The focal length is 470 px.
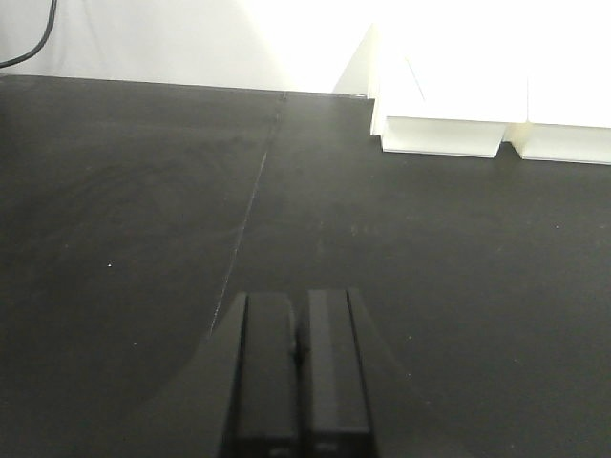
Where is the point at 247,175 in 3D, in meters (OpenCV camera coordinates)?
(-0.050, -0.034, 0.496)

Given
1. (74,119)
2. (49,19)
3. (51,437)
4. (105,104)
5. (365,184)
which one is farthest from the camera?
(49,19)

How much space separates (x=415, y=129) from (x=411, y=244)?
0.581 feet

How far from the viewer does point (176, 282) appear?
35.2cm

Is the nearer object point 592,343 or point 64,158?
point 592,343

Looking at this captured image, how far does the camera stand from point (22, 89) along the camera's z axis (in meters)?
0.687

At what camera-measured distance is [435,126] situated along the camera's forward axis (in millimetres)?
522

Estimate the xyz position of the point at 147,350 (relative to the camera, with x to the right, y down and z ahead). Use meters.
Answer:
(-0.093, 0.090, 0.299)

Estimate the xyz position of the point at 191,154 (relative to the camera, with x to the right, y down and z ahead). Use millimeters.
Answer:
(-117, -60, 532)

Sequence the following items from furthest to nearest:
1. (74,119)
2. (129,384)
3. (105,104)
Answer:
(105,104)
(74,119)
(129,384)

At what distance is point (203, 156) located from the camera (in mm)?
531

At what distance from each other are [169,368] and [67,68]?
2.039 ft

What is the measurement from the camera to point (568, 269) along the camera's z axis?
386 mm

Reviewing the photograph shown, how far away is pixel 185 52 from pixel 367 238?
1.540ft

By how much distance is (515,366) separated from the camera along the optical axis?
29.9 cm

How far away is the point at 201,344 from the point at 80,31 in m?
0.603

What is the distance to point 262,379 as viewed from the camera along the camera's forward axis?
83 millimetres

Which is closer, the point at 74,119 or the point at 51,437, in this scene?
the point at 51,437

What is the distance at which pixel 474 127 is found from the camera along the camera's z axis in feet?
1.694

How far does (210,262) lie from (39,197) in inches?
7.63

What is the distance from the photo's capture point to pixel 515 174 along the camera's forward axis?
0.515 m

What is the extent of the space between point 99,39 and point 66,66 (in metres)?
0.074

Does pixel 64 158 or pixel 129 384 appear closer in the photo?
pixel 129 384
